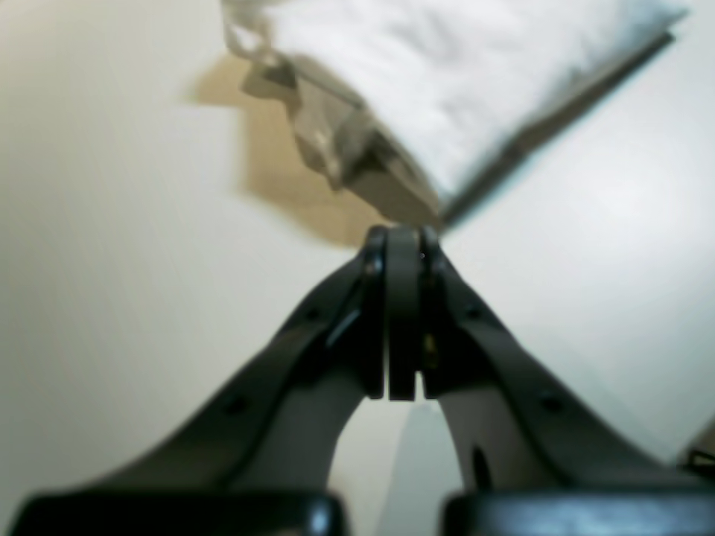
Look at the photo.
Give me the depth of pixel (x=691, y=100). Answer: That's 0.233 metres.
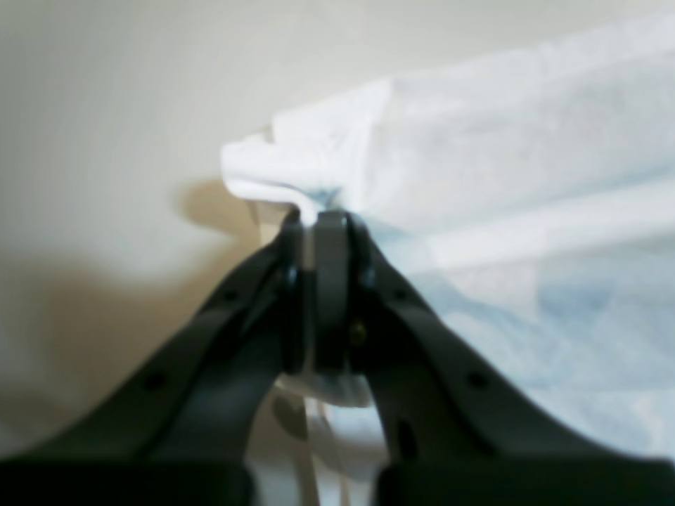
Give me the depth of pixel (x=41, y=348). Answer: That's 0.180 metres.
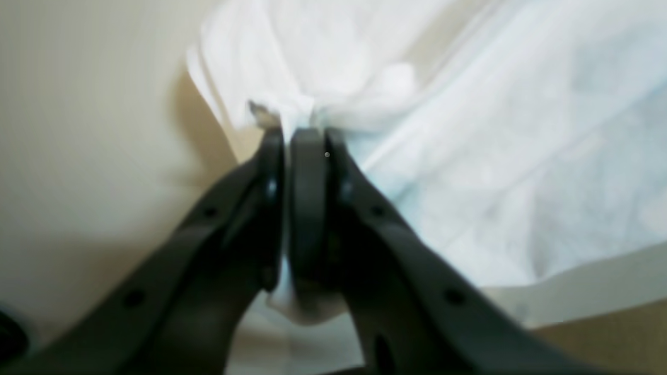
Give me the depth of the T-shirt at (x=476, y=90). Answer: That's 0.148 metres.
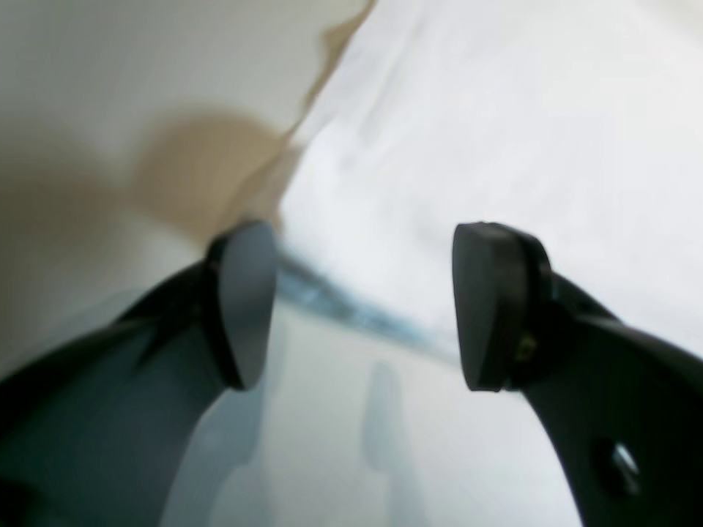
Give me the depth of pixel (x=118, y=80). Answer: That's 0.202 metres.
